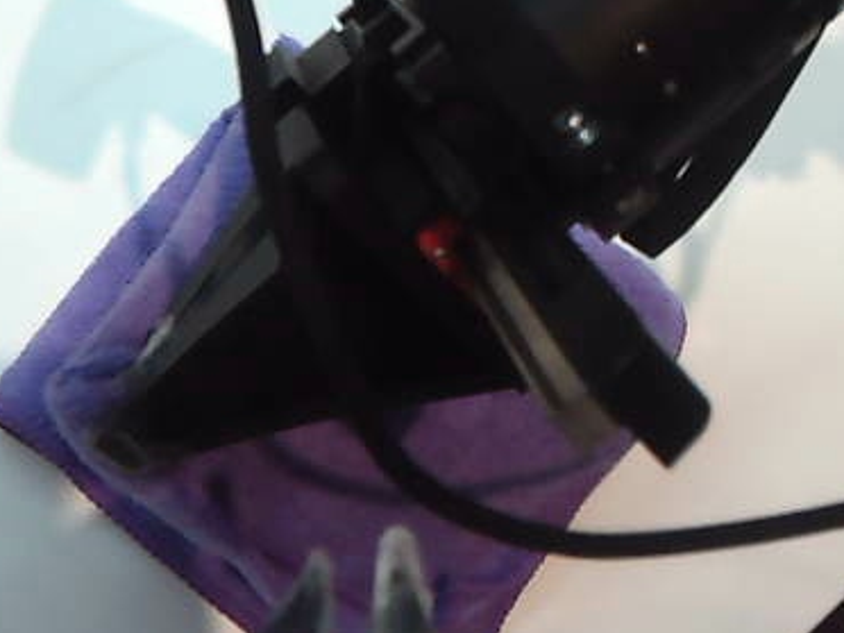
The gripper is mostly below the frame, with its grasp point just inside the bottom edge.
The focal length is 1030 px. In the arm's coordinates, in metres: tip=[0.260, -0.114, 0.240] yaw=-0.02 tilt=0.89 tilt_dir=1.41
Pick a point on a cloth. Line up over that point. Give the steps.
Cloth: pixel (234, 516)
Spot straight below the gripper: (287, 602)
Gap right in the image ~ -0.016 m
Gap up in the image ~ 0.021 m
Image right, in the arm's axes = (cos(yaw), sin(yaw)) = (cos(-0.02), sin(-0.02)) = (1.000, -0.020)
Image up, in the arm's axes = (-sin(yaw), cos(yaw)) = (0.020, 1.000)
Move = gap right * image right + gap up * image up = -0.016 * (1.000, -0.020) + 0.021 * (0.020, 1.000) = (-0.016, 0.021) m
New position = tip + move = (0.260, -0.114) + (-0.016, 0.021) = (0.244, -0.093) m
Distance to move = sqrt((-0.016)**2 + 0.021**2) = 0.026 m
Lined up before the move (within 0.02 m)? 0.026 >= 0.02, so no
